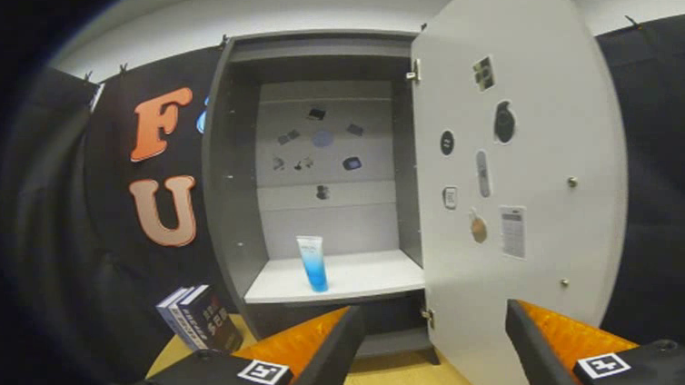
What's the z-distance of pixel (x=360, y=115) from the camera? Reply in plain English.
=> The depth is 0.830 m.
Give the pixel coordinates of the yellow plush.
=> This photo doesn't show any yellow plush.
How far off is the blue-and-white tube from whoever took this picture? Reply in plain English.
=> I'd say 0.568 m.
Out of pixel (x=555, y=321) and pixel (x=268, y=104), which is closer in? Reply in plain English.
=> Pixel (x=555, y=321), it seems.
